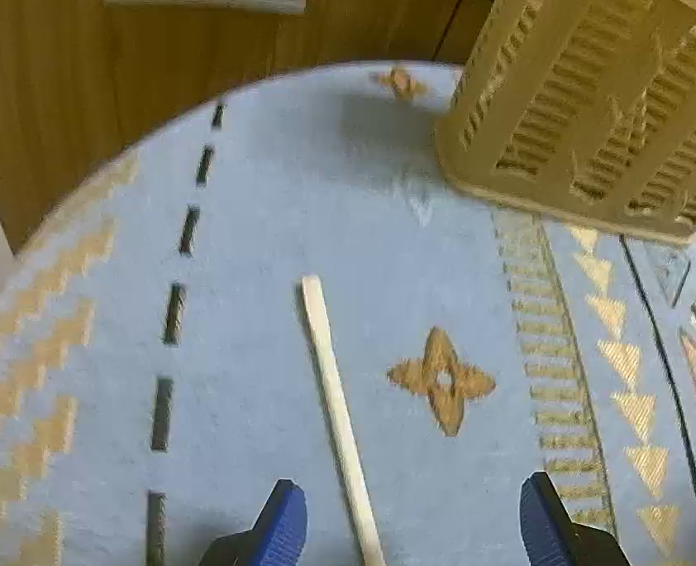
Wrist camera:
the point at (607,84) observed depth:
19 centimetres
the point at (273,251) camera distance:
21 centimetres
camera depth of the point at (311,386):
18 centimetres
